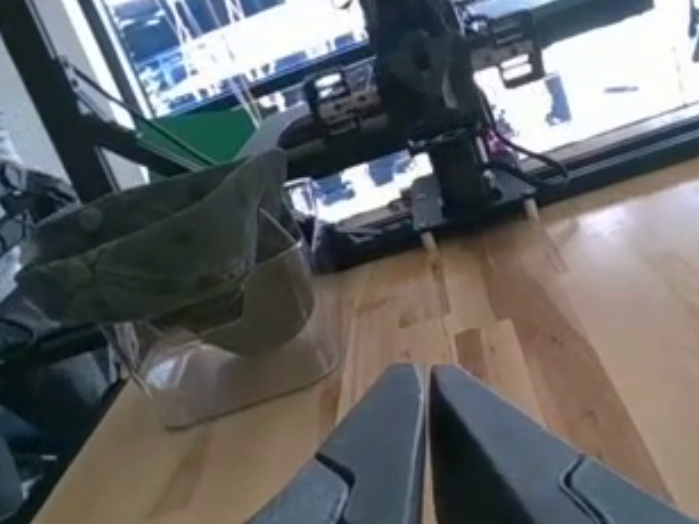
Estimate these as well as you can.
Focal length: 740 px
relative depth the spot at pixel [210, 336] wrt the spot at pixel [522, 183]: -9 inches
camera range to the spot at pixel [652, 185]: 27 inches
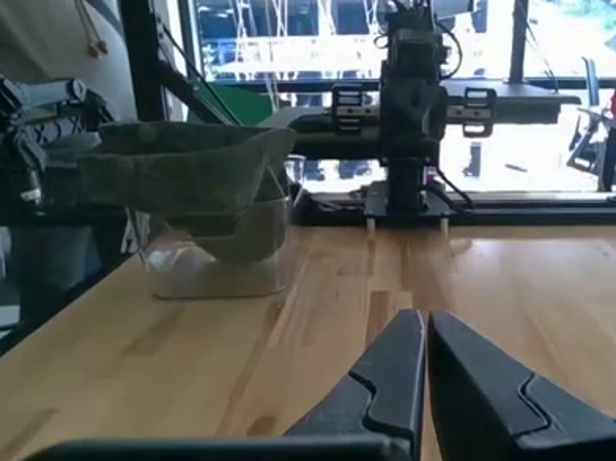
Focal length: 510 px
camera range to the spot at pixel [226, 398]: 16 inches
